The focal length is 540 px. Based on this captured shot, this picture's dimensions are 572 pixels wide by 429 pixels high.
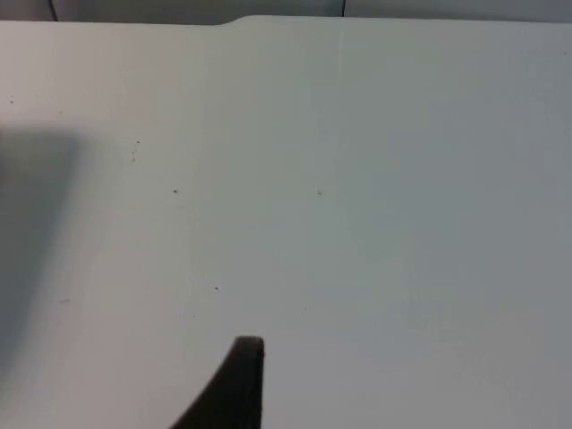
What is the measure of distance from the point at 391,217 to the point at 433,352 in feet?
0.460

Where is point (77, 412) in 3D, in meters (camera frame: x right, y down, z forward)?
(-0.146, 0.128, 0.386)

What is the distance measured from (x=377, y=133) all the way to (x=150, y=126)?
245 millimetres

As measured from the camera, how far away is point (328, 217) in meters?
0.510

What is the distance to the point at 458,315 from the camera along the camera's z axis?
44.4 cm

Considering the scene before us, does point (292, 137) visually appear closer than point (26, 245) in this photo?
No

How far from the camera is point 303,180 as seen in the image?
54.1 centimetres

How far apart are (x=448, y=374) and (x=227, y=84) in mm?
409

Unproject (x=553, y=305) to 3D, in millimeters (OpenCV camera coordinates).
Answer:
(221, 62, 452)

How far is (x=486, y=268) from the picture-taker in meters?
0.475

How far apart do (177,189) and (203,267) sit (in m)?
0.100

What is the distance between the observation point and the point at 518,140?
1.926 ft

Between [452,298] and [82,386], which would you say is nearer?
[82,386]

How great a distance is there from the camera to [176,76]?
64.8cm

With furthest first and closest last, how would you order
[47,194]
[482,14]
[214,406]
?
[482,14] → [47,194] → [214,406]

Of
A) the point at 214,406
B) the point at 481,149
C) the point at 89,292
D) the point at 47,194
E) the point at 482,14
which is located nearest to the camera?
the point at 214,406

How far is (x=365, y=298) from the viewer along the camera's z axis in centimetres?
45.2

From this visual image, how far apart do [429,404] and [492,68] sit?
0.454 metres

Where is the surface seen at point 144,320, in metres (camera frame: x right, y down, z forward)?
(-0.112, 0.072, 0.435)

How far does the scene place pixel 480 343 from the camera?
428 mm

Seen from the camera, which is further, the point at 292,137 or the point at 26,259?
the point at 292,137

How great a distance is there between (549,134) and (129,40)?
1.673ft

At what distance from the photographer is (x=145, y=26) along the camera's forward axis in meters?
0.715
